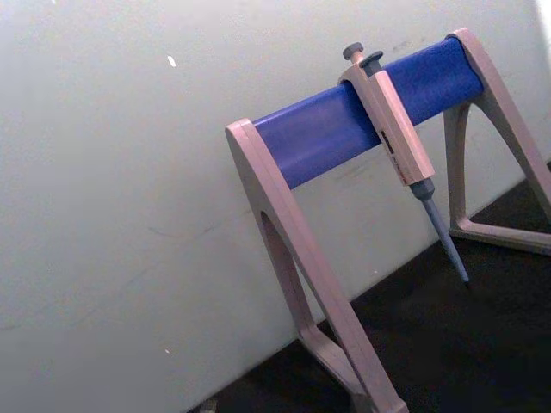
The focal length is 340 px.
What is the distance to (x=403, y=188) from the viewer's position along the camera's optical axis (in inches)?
18.09

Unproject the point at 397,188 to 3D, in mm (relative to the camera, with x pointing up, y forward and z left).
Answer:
(17, 457, -162)

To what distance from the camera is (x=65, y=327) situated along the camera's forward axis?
14.06 inches

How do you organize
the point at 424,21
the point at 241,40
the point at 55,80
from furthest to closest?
the point at 424,21 → the point at 241,40 → the point at 55,80

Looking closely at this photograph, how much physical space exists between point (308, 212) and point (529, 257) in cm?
22.3

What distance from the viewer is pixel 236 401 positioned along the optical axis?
311 mm

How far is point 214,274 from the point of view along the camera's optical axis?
1.313ft

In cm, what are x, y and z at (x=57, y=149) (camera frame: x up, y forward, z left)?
(4.9, 31.7, 20.7)

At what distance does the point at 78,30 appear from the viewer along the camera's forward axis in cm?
30.0

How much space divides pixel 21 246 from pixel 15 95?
0.462 feet

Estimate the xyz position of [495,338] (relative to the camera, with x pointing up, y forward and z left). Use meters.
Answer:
(-0.100, 0.245, -0.159)

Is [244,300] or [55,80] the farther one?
[244,300]

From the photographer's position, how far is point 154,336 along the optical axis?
393 millimetres

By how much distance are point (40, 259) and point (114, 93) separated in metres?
0.18

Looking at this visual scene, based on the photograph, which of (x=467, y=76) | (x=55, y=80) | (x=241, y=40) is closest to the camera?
(x=467, y=76)

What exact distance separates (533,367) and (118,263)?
36.7 centimetres

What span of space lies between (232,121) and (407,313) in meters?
0.26

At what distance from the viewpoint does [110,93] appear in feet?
1.05

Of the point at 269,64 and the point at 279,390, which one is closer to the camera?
the point at 279,390

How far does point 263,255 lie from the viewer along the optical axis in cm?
41.7

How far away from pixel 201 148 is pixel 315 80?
151mm

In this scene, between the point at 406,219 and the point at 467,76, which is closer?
the point at 467,76

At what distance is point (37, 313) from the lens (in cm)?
34.5
